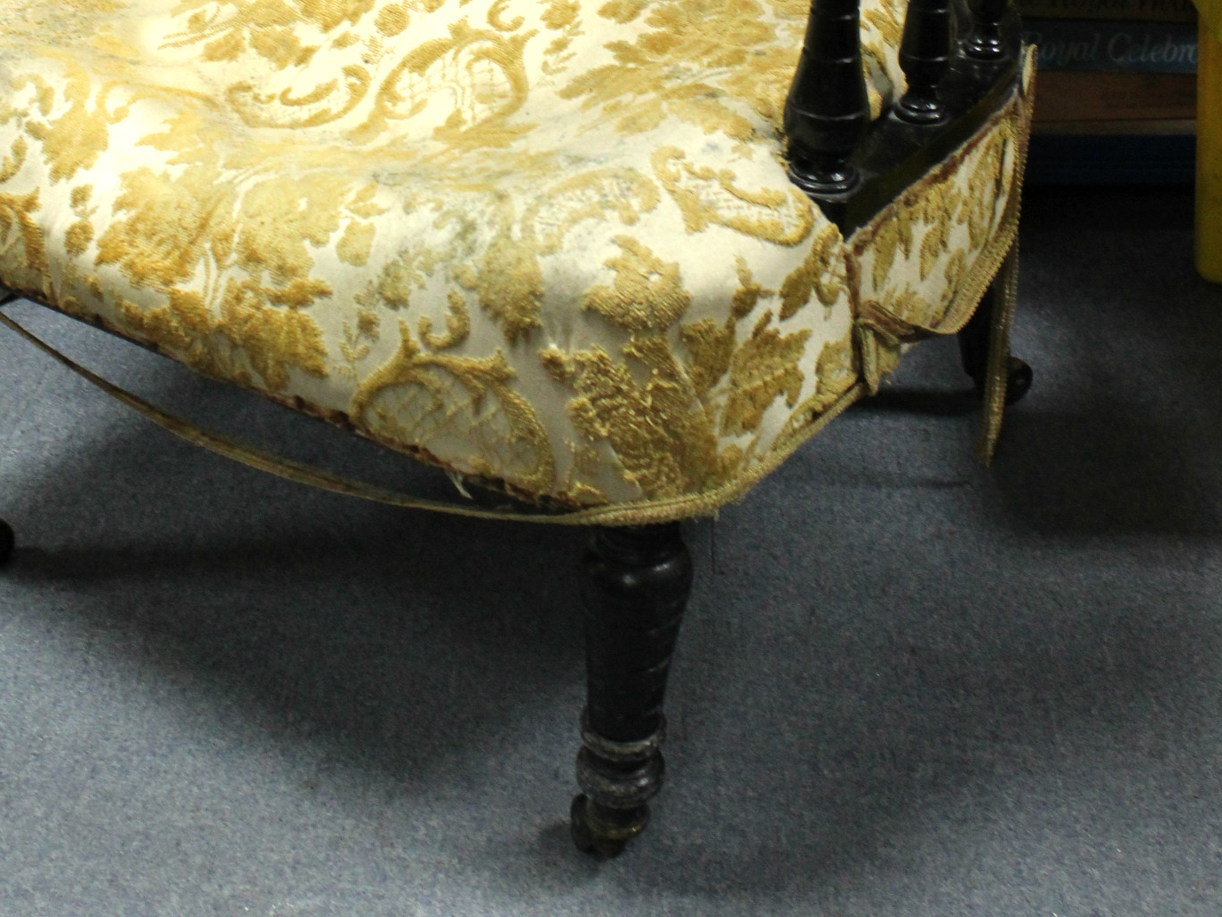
If you measured the ebonised turned leg seen at column 624, row 677 with a tape, what would you get along its longest side? Answer in a sentence.
In the real world, the longest dimension of the ebonised turned leg seen at column 624, row 677 is about 0.6 feet.
How far is the chair seat cushion from me, looking through this camera? Answer in a sentence.
Relative to the camera, the chair seat cushion sits at a depth of 5.1 feet.
what is distance between the chair seat cushion seen at column 421, row 164 and the ebonised turned leg seen at column 624, row 677
Answer in a sentence.
The real-world distance between the chair seat cushion seen at column 421, row 164 and the ebonised turned leg seen at column 624, row 677 is approximately 1.1 feet.
